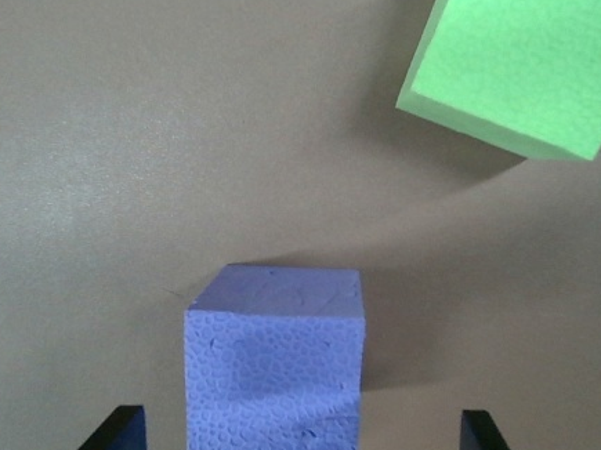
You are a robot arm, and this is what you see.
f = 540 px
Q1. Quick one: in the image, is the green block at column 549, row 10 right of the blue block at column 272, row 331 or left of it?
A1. right

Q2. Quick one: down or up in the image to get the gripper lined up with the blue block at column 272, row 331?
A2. up

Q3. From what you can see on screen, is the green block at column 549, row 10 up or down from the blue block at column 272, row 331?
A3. up

